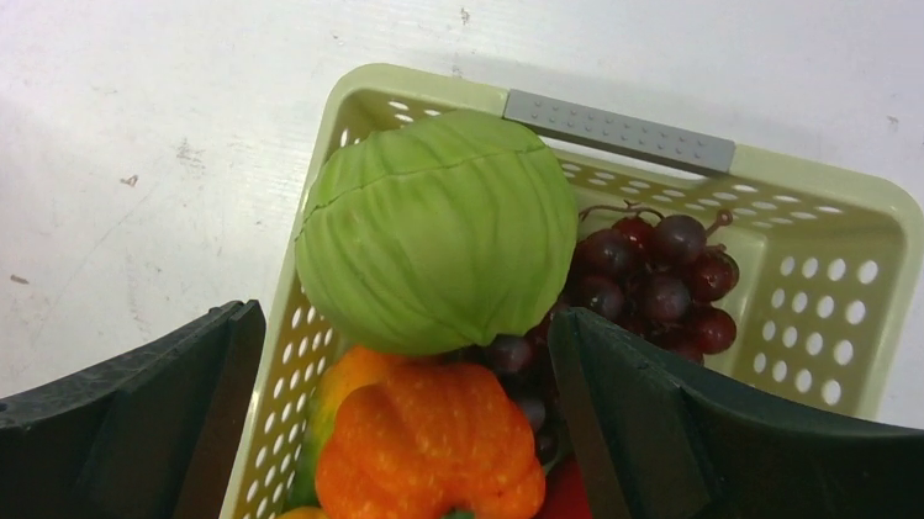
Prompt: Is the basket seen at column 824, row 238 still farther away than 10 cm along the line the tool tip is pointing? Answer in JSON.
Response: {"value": false}

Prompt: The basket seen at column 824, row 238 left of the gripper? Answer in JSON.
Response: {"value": false}

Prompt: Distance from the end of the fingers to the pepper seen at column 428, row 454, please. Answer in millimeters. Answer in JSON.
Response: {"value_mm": 53}

